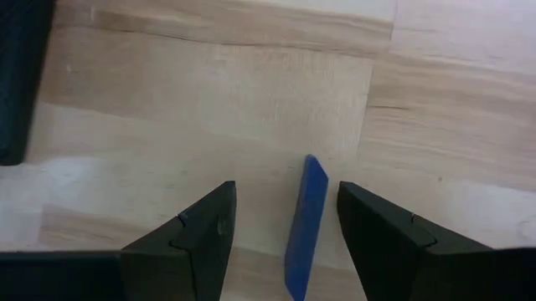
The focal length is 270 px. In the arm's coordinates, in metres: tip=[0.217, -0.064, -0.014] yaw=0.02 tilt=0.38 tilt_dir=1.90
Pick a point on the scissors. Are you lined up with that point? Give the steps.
Scissors: pixel (306, 221)
Going straight down, the gripper lands at: (292, 194)
Error right in the image ≈ 0.005 m
Error up in the image ≈ -0.008 m
Image right, in the arm's axes = (cos(yaw), sin(yaw)) = (cos(0.02), sin(0.02)) = (1.000, 0.020)
Image up, in the arm's axes = (-sin(yaw), cos(yaw)) = (-0.020, 1.000)
Move = error right · image right + error up · image up = 0.005 · (1.000, 0.020) + (-0.008) · (-0.020, 1.000) = (0.005, -0.008) m
Goal = tip + move = (0.217, -0.064) + (0.005, -0.008) = (0.222, -0.072) m
Length of the move = √(0.005² + (-0.008)²) = 0.009 m
Lined up (within 0.02 m)? 0.009 < 0.02, so yes
